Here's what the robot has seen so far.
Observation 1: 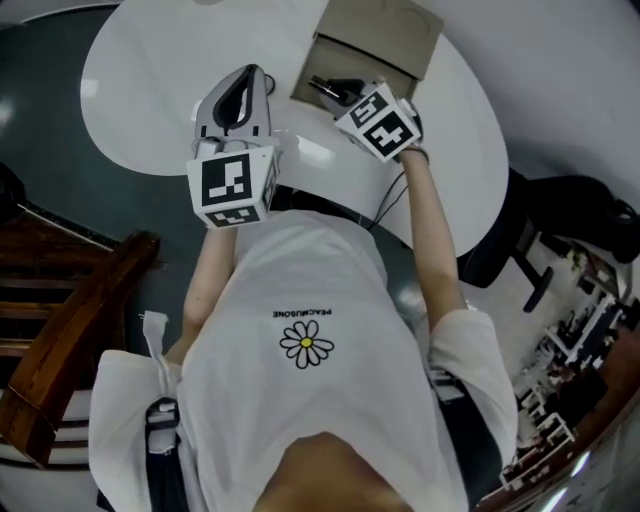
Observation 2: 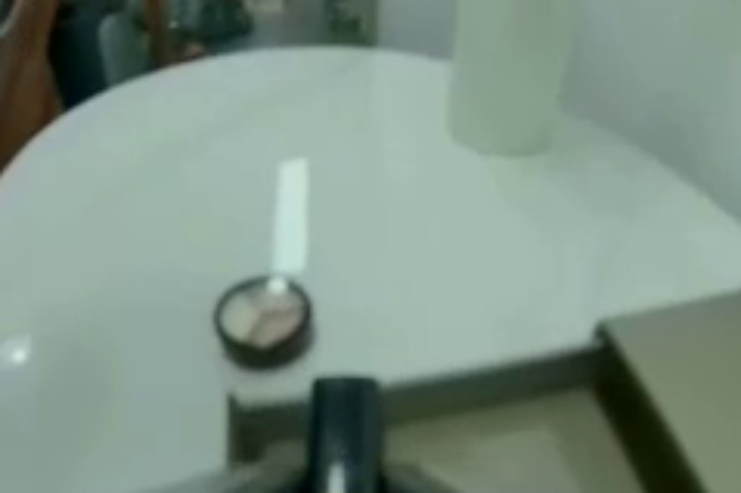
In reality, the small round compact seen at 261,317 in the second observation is 4.6 cm wide.
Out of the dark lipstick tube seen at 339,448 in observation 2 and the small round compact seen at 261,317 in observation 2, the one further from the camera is the small round compact.
